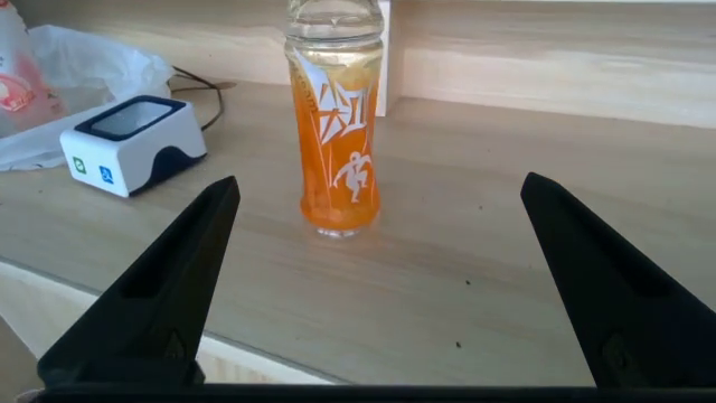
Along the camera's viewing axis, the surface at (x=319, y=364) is 9.1 inches out.
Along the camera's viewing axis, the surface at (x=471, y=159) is 16.8 inches out.
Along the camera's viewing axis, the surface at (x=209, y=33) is 27.8 inches out.
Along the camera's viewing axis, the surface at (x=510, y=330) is 9.7 inches out.
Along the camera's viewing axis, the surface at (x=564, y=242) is 4.0 inches out.
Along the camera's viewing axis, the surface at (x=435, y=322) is 9.9 inches out.
